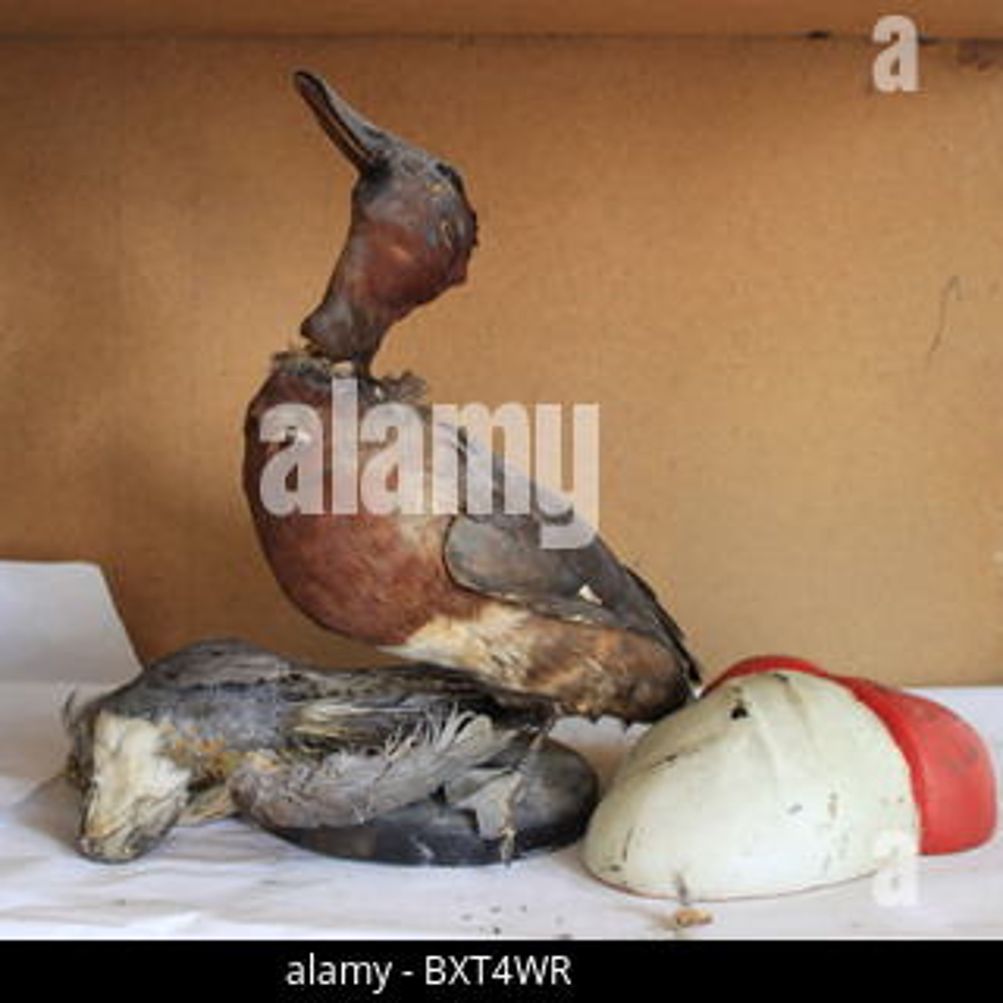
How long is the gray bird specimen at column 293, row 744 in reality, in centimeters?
About 25.0 centimeters
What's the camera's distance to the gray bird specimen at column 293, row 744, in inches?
About 39.1 inches
